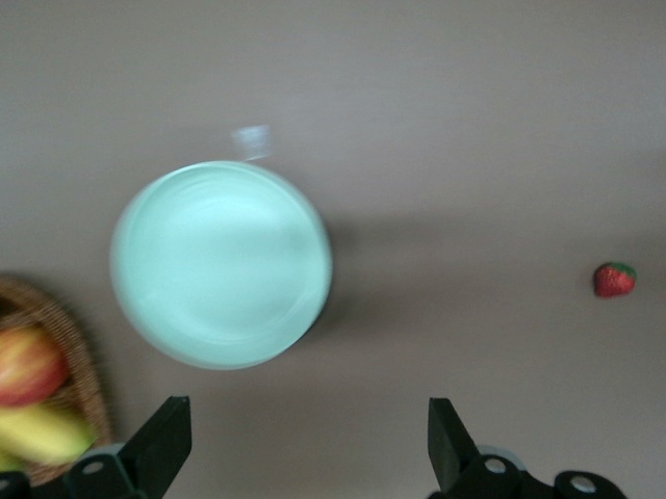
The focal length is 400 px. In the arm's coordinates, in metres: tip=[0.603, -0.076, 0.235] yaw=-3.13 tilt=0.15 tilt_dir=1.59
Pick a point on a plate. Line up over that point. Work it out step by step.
Plate: at (218, 266)
Where the gripper would land: (324, 262)
Offset right in the image ≈ -0.106 m
Offset up in the image ≈ -0.005 m
Image right, in the arm's axes = (cos(yaw), sin(yaw)) = (cos(-3.13), sin(-3.13)) = (-1.000, -0.012)
Image up, in the arm's axes = (-sin(yaw), cos(yaw)) = (0.012, -1.000)
Move = offset right · image right + offset up · image up = -0.106 · (-1.000, -0.012) + (-0.005) · (0.012, -1.000) = (0.106, 0.006) m
Goal = tip + move = (0.603, -0.076) + (0.106, 0.006) = (0.709, -0.070) m
Distance to move = √(0.106² + 0.006²) = 0.106 m
Lined up to begin with (within 0.02 m)? 0.106 ≥ 0.02, so no
